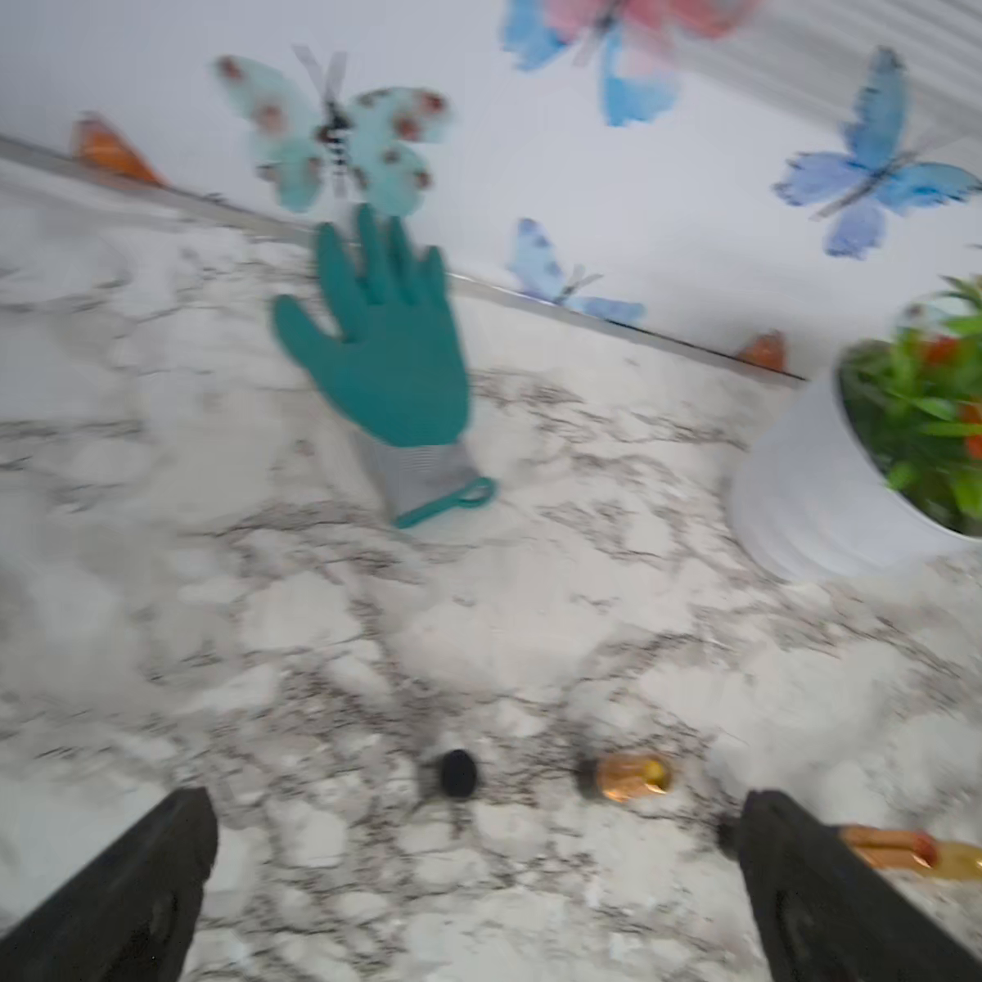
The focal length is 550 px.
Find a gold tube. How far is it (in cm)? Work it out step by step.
Location: (631, 778)
Endpoints: (594, 778), (673, 778)
Size in pixels = 673 - 594 = 79 px
Actual size ≈ 3.7 cm
Depth = focal length · actual size / size in pixels = 550 · 3.7 / 79 = 25.8 cm
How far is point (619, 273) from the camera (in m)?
0.45
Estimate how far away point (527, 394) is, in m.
0.39
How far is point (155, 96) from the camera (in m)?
0.35
